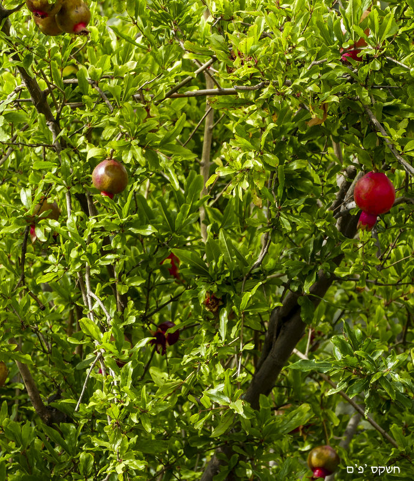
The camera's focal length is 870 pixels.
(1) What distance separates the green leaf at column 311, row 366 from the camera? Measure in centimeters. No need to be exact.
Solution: The green leaf at column 311, row 366 sits about 124 centimeters away.
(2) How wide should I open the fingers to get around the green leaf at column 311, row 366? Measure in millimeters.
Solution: It measures about 16 millimeters.
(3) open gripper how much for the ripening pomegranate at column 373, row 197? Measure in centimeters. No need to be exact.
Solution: Around 6 centimeters across.
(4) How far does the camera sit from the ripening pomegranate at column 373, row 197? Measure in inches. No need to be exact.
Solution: About 49 inches.
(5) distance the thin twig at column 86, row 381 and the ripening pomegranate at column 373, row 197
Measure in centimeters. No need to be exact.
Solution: It's about 48 centimeters.
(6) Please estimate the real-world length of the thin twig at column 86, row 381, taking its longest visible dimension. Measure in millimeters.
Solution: Roughly 87 millimeters at its longest.
